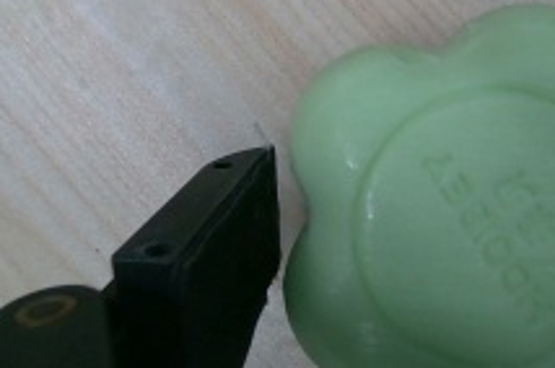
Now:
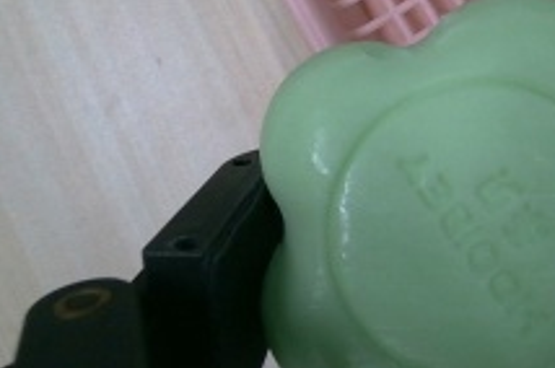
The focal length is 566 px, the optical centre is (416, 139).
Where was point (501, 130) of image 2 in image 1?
moved
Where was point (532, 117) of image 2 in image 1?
moved
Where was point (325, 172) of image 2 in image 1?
moved
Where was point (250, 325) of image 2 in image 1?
on the gripper
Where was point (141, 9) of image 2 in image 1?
out of view
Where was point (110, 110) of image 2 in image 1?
out of view
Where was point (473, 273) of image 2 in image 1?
moved
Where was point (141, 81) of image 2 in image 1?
out of view
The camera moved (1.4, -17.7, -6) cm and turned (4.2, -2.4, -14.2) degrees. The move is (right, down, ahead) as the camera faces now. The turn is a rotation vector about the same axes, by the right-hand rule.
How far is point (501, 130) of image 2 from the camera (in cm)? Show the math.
Match in image 1: it moved, so can't triangulate
Depth ~ 7.0 cm
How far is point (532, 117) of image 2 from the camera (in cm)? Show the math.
Match in image 1: it moved, so can't triangulate
Depth ~ 7.0 cm
